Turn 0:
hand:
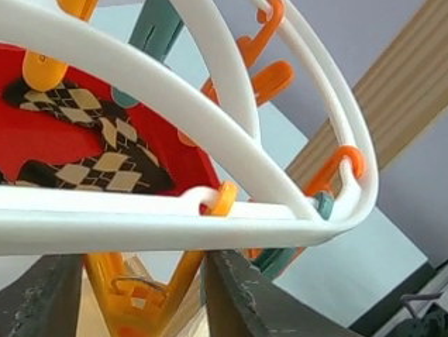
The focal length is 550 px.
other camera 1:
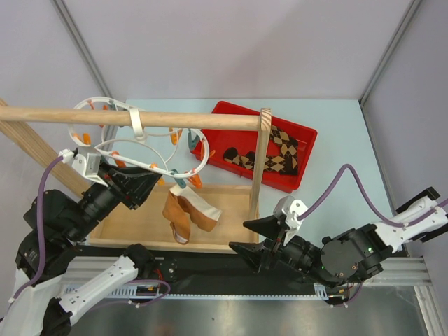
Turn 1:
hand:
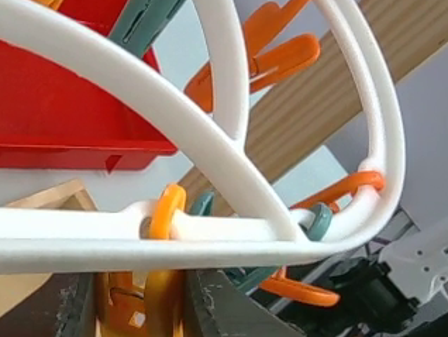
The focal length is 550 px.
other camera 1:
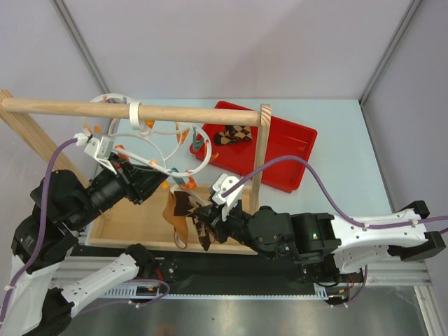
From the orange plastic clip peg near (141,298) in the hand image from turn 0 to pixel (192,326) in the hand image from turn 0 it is 5.2 cm.
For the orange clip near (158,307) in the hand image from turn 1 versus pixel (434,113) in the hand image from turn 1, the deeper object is pixel (434,113) in the hand image from turn 1.
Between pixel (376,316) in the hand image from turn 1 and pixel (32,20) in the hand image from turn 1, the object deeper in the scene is pixel (376,316) in the hand image from turn 1.
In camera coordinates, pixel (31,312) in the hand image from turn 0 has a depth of 9.3 cm.
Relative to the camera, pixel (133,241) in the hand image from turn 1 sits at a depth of 10.2 cm.
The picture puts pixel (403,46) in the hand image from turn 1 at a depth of 30.1 cm.
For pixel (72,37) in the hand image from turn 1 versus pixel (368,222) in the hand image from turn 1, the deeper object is pixel (368,222) in the hand image from turn 1.
